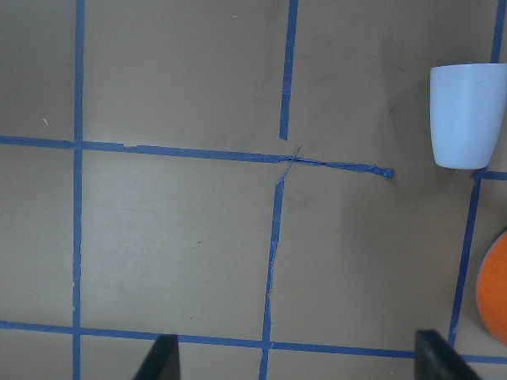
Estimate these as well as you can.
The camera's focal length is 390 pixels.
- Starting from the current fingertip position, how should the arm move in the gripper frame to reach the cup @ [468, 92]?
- Right by 7.5 inches, up by 5.6 inches, forward by 9.8 inches
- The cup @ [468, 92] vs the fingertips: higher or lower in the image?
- Higher
